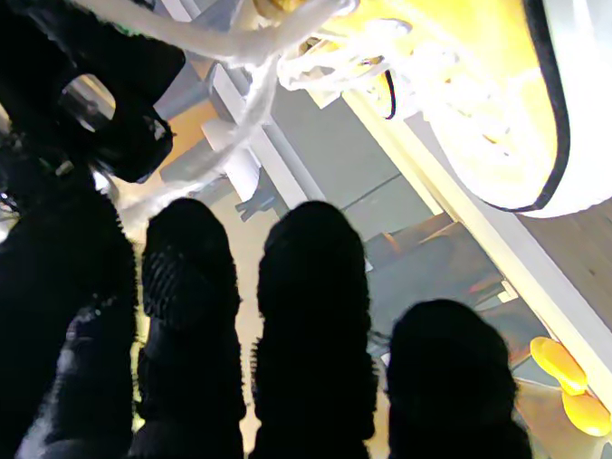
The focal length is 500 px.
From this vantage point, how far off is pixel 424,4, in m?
0.111 m
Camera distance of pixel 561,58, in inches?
4.8 in
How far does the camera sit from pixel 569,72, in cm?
12.5 cm
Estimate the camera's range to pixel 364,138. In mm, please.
610 mm
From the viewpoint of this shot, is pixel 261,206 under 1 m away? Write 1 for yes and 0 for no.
1
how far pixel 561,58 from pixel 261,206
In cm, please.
52.3 cm
